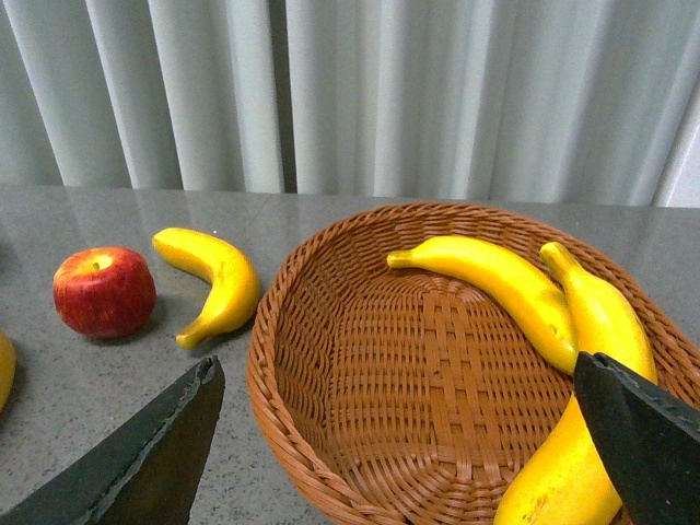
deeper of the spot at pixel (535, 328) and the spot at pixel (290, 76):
spot at pixel (290, 76)
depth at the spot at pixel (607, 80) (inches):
21.8
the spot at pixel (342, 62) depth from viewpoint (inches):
22.8
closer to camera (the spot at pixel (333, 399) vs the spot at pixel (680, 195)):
spot at pixel (333, 399)
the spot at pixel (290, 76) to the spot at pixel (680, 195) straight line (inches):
21.9
